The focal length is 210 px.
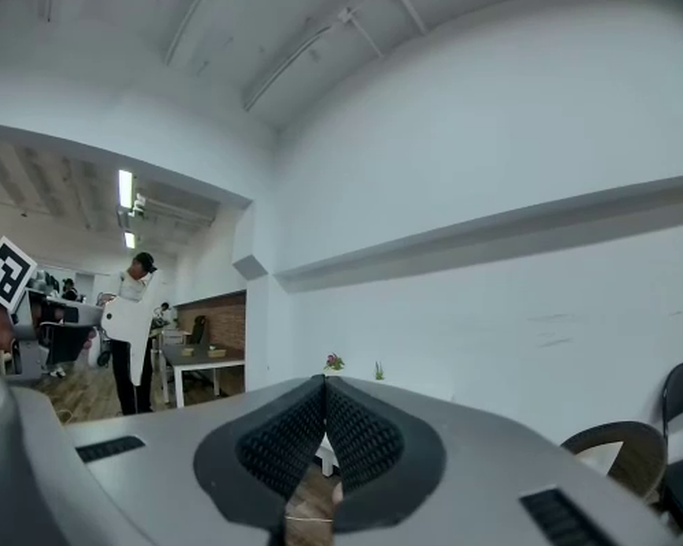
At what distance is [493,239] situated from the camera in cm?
89.2

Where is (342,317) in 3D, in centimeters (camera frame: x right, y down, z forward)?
(0.6, 30.1, 137.9)

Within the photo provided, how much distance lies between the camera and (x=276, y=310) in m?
1.657

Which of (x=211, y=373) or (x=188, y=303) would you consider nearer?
(x=211, y=373)

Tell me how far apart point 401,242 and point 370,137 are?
2.484ft

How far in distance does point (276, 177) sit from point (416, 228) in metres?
1.588

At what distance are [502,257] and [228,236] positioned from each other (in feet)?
9.886

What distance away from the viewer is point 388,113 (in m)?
1.164

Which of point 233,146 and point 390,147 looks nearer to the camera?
point 390,147

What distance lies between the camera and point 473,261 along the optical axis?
93.9 centimetres

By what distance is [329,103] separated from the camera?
158.8 cm

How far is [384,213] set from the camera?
109.8 centimetres

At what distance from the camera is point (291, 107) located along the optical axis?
1830 mm

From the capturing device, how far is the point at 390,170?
1.111 meters

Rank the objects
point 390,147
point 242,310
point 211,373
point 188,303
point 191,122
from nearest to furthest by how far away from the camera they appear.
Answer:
point 390,147
point 191,122
point 242,310
point 211,373
point 188,303

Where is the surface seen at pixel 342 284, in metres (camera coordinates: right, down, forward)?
(0.005, 0.081, 1.422)

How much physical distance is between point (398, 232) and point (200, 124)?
1973 mm

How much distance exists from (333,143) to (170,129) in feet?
4.566

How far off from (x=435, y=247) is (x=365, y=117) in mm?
1059

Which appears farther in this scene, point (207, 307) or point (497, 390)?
point (207, 307)

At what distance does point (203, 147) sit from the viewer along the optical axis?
1.423 metres

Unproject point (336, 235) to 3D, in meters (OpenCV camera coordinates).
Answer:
(-0.029, -0.238, 1.291)

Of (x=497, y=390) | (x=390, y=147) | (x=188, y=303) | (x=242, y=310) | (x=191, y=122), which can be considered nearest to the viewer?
(x=497, y=390)
